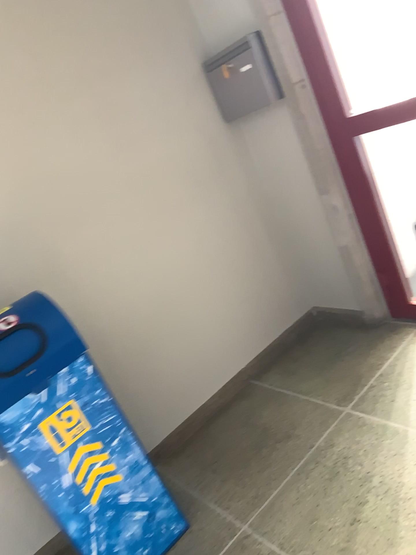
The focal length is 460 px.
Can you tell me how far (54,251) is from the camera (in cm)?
201

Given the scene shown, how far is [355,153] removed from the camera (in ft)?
7.13

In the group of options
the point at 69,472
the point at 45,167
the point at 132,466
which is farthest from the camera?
the point at 45,167

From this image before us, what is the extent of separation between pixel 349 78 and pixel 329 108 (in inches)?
27.2

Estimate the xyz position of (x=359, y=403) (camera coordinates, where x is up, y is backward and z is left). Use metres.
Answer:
(-0.56, -2.05, -0.67)

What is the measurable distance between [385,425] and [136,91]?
1.87 meters

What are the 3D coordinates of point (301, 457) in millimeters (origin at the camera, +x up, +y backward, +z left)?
(-747, -1910, -381)

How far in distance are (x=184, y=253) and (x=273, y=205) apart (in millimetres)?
655

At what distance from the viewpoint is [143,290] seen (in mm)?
2262

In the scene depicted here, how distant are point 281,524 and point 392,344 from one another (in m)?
1.09

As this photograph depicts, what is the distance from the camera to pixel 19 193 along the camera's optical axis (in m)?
1.92

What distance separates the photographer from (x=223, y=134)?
8.30ft

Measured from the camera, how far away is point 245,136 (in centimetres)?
257

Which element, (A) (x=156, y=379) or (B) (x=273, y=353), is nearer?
(A) (x=156, y=379)

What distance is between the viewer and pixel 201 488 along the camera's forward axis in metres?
1.99

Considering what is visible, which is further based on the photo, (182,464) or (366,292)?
(366,292)

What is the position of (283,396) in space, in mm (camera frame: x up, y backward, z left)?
(-608, -2334, -378)

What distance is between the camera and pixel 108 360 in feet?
7.08

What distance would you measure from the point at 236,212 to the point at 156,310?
0.73m

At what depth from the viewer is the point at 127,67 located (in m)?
2.20

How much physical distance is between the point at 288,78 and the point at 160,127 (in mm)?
655

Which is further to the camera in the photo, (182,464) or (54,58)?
(182,464)

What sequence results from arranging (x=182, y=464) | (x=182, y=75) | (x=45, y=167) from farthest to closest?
(x=182, y=75)
(x=182, y=464)
(x=45, y=167)
